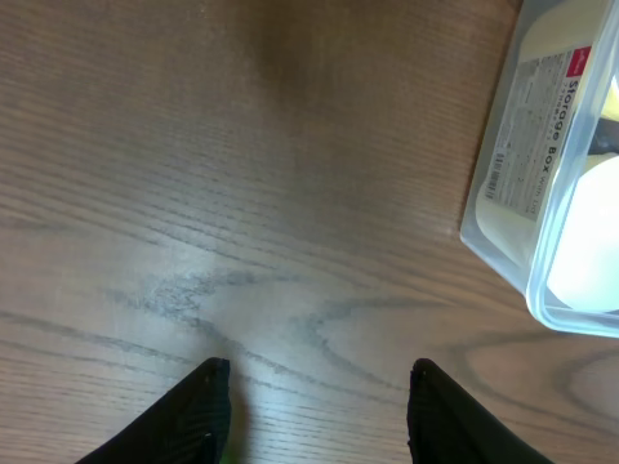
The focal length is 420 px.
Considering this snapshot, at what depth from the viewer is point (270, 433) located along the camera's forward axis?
1.004ft

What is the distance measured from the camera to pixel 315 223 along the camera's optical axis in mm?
267

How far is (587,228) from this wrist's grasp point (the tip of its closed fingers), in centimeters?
16.7

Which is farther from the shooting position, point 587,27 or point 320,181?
point 320,181

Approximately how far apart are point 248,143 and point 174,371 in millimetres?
160

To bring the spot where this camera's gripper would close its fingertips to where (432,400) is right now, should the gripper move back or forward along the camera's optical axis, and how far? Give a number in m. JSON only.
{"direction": "back", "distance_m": 0.019}

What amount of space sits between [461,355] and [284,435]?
0.144 meters

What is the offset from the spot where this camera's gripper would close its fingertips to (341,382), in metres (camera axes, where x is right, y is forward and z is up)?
(0.023, 0.208, -0.074)

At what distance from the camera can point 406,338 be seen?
11.80 inches

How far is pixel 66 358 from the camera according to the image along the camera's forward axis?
26.9 cm

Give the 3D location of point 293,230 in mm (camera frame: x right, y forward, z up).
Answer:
(-10, 266, 1)

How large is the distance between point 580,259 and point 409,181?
107 millimetres

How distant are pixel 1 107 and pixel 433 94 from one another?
0.244m

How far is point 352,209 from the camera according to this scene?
268mm

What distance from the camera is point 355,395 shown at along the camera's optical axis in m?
0.307

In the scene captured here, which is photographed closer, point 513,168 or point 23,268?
point 513,168

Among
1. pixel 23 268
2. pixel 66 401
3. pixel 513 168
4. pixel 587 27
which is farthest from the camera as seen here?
pixel 66 401

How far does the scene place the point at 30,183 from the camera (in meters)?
0.238

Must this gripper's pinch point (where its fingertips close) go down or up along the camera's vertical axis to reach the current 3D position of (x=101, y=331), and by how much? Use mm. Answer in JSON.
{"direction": "down", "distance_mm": 29}

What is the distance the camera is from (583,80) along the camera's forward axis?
0.172 metres

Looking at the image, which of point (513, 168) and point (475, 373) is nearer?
point (513, 168)

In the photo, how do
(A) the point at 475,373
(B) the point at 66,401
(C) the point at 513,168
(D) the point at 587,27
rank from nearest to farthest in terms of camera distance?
(D) the point at 587,27 < (C) the point at 513,168 < (B) the point at 66,401 < (A) the point at 475,373

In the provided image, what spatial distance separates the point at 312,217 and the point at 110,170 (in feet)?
0.400

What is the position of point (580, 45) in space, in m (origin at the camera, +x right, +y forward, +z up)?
(0.119, 0.182, 0.082)

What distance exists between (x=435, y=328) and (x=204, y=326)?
16.2 cm

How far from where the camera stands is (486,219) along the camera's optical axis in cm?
24.6

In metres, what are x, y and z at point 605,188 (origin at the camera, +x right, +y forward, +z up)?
(0.135, 0.189, 0.020)
